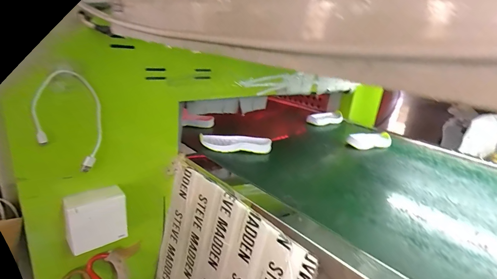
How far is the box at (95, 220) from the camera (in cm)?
47.6
